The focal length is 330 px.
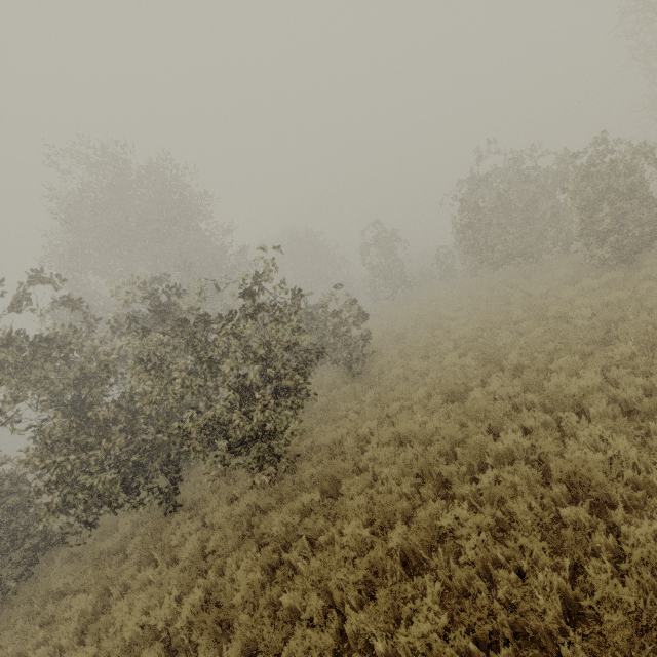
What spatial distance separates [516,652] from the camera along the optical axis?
11.6 feet

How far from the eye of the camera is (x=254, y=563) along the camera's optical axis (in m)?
5.67

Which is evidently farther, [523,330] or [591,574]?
[523,330]

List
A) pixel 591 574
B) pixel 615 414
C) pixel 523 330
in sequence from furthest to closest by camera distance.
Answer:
pixel 523 330 → pixel 615 414 → pixel 591 574

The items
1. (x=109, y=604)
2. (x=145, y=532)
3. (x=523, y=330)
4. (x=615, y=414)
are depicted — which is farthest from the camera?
(x=523, y=330)

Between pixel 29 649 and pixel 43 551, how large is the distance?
15.0ft

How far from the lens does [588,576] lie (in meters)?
3.75

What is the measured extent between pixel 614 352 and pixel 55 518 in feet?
44.3

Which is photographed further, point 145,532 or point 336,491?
point 145,532

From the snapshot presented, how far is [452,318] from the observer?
16.5 metres

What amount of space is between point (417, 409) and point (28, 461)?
9305 mm

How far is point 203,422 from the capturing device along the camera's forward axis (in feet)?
24.7

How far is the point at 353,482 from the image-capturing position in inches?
285

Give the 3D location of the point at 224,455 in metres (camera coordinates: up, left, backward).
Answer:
(-2.78, 2.29, -7.21)

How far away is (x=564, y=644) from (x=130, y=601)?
7740mm

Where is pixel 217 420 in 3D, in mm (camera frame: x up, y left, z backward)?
(-2207, 2675, -7891)

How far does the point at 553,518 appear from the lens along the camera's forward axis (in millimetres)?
4406

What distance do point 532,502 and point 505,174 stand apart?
63.4 feet

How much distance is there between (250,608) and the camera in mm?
5012

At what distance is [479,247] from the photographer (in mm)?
17562

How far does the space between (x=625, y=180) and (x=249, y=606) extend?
50.3ft

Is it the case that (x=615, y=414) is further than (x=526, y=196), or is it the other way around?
(x=526, y=196)

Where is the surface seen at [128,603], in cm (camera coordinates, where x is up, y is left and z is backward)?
(-553, 402, -662)
